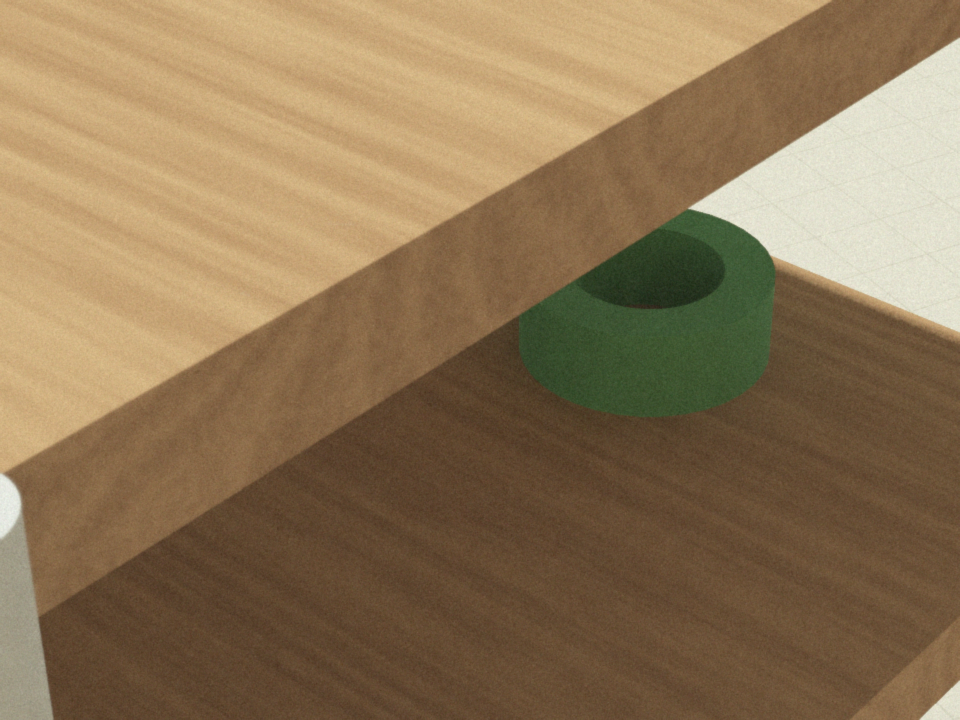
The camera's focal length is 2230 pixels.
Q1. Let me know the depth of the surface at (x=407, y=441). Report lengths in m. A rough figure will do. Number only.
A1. 0.44

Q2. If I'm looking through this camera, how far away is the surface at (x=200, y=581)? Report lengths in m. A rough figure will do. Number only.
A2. 0.40

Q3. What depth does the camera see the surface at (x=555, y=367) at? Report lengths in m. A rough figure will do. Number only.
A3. 0.45

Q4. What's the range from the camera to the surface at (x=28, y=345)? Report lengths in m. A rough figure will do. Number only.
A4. 0.21

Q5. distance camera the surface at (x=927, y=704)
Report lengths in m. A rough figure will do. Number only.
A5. 0.40

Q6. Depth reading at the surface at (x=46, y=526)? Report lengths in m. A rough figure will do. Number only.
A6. 0.20

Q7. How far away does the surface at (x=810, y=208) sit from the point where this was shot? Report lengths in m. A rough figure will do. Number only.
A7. 0.83

